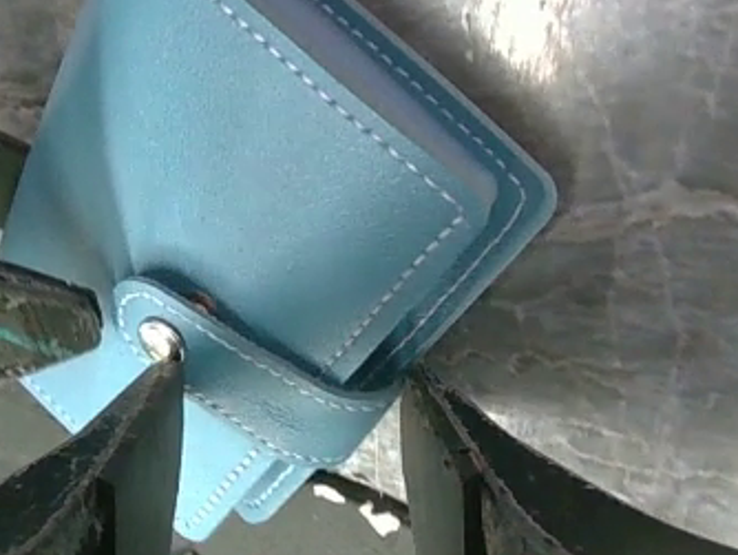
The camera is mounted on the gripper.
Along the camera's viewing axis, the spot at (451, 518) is 0.101m out.
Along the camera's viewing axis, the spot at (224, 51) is 0.122m out.
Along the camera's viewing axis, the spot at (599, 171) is 0.123m out.
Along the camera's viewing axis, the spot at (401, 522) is 0.170m out.
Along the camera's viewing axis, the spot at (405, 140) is 0.117m out.
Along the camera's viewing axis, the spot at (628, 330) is 0.131m out.
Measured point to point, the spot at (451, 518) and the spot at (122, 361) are 0.083m apart.
